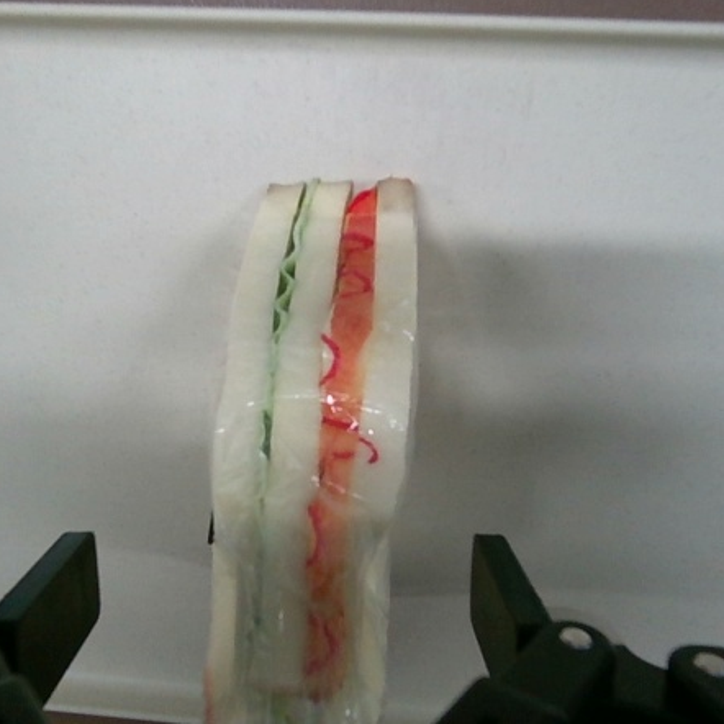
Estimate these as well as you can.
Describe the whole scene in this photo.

A sandwich in clear plastic wrap stands upright in front of a plain white surface, with green and reddish-orange layers showing between slices of white bread. Two dark gripper fingers reach in from the lower left and lower right corners, on either side of it.

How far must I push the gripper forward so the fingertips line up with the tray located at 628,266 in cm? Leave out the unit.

4.9

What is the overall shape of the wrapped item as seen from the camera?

Tall, narrow and slightly curved

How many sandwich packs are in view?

There is one sandwich pack in view.

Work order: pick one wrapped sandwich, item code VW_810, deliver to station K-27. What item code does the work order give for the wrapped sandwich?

The item code is VW_810.

